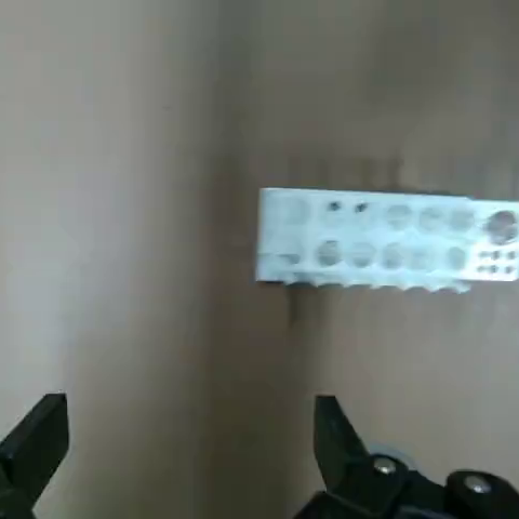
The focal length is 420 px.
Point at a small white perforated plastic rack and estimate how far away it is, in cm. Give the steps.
Position in the image: (347, 238)
Edges: (392, 285), (397, 193)
Span in pixels = √((397 − 392)² + (285 − 193)²) = 92 px
Physical span ≈ 8.1 cm
Depth = focal length × physical span ÷ span in pixels = 420 × 8.1 ÷ 92 = 37.0 cm
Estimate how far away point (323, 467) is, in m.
0.126
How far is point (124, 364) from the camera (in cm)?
49.1
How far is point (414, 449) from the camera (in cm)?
51.3
